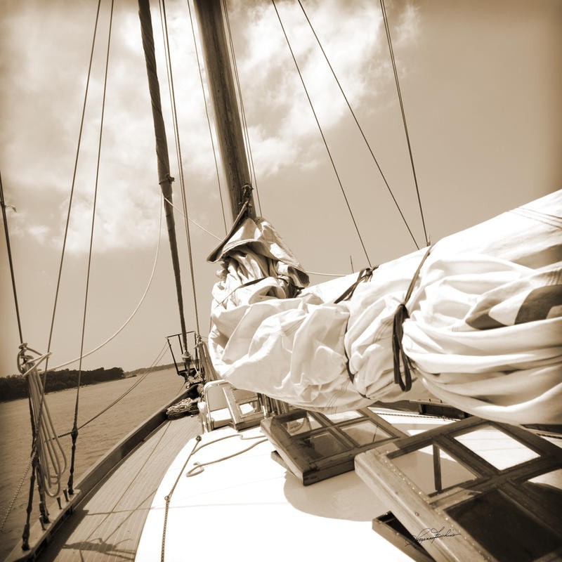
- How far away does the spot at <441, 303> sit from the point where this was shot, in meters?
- 1.25 m
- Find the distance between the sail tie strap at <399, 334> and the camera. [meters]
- 1.38 m
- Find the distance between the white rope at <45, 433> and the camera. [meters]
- 2.29 m
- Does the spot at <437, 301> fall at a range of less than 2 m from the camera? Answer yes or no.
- Yes
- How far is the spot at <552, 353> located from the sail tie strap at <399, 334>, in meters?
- 0.44 m
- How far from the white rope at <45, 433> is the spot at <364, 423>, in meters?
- 1.73 m
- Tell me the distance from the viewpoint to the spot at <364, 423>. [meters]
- 2.47 m
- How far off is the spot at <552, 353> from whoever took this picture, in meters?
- 1.03 m
